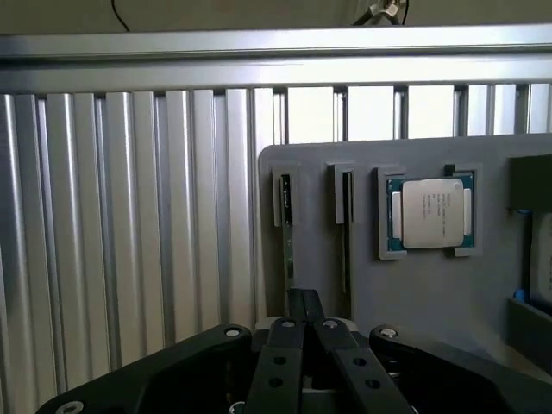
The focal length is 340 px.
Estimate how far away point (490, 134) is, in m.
0.218
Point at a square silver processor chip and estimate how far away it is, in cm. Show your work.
Location: (432, 202)
Opposite edges: (432, 179), (433, 248)
Apparent size = √((433 − 432)² + (248 − 179)²) = 69 px
Actual size ≈ 4.2 cm
Distance from the camera = focal length × actual size ÷ apparent size = 340 × 4.2 ÷ 69 = 20.7 cm
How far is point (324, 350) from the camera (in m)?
0.098
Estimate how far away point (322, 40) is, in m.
0.220
